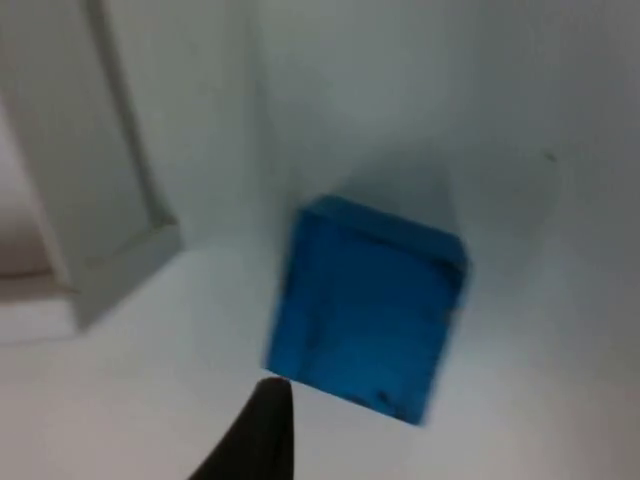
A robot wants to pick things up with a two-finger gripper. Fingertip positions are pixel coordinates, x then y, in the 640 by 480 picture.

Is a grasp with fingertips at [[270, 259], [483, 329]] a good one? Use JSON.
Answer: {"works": true}

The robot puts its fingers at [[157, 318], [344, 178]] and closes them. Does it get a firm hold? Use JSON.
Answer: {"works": false, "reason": "slips"}

